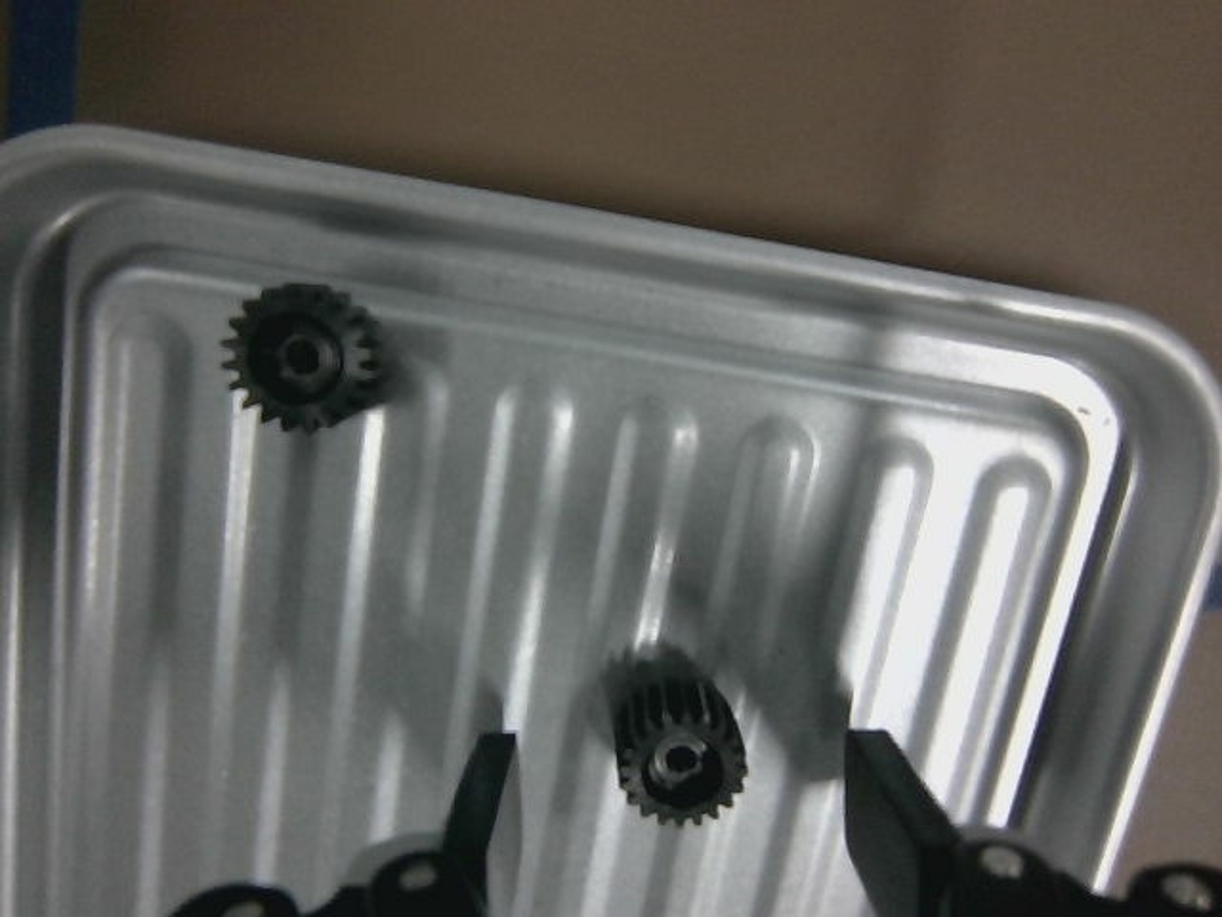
Edge to edge, how wide is the bearing gear at column 308, row 362? (in centimeters)
The bearing gear at column 308, row 362 is roughly 2 centimeters across.
What's the range from the camera to the shiny silver tray at column 909, row 501? (in centimeters)
The depth of the shiny silver tray at column 909, row 501 is 15 centimeters.
